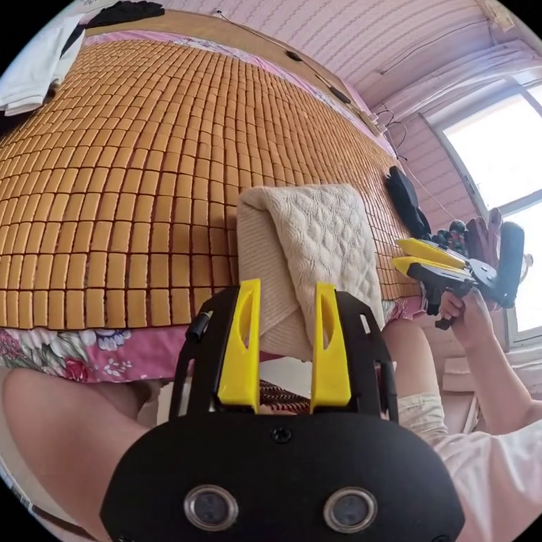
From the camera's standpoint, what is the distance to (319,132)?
48.6 centimetres

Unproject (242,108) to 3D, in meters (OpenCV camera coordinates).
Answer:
(-0.070, -0.352, 0.344)

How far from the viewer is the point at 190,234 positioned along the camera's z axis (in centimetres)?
22.4

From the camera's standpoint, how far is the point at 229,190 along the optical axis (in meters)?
0.268

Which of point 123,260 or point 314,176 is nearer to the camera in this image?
point 123,260

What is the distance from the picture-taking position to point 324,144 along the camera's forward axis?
0.475 m

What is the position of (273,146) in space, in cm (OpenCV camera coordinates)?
(0.1, -25.1, 35.3)

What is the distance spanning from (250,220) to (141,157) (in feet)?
0.604

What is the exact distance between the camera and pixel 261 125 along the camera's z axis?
1.173 ft

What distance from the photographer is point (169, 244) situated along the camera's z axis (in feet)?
0.681

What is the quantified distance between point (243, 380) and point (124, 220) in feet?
0.719

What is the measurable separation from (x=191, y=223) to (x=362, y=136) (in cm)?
90.1

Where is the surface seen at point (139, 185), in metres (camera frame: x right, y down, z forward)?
(-0.165, -0.105, 0.203)

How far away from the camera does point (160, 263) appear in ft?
0.645

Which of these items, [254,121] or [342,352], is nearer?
[342,352]

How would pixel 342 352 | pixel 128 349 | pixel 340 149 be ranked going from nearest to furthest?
pixel 342 352
pixel 128 349
pixel 340 149

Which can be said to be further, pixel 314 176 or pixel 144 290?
pixel 314 176

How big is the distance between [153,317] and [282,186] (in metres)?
0.277

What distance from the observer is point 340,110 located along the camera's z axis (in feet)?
2.344

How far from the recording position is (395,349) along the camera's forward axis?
0.358 meters

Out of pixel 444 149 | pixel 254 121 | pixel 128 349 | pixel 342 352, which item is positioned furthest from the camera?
pixel 444 149

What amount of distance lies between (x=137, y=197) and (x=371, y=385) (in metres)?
0.276

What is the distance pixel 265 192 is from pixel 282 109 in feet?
1.402
